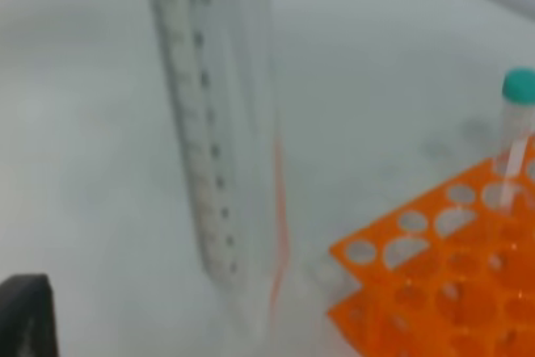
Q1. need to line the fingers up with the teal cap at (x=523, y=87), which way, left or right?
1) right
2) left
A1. 1

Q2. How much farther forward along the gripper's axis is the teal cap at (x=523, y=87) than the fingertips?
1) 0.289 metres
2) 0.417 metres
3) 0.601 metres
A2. 1

